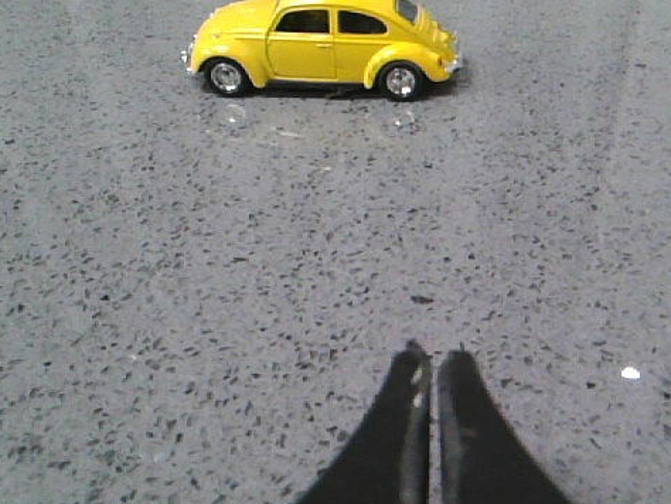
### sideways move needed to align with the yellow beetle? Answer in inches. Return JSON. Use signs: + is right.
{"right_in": -1.3}

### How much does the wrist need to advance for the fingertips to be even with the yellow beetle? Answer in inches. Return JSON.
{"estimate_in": 6.9}

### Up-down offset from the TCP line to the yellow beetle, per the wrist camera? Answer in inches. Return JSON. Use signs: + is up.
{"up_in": 1.7}

